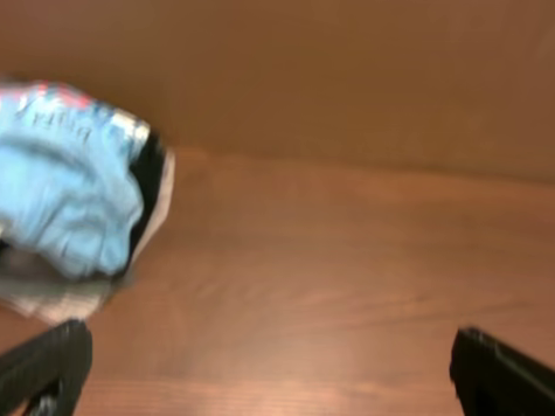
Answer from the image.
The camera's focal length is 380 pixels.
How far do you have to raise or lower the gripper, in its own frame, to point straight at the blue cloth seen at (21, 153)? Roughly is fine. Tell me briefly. Move the gripper 48 mm down.
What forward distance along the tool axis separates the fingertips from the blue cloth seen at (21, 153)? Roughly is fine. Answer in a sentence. The blue cloth lies ahead of the gripper tips, along the gripper axis, by 295 mm.
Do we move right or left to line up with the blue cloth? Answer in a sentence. The side of the gripper that the blue cloth is on is the left.
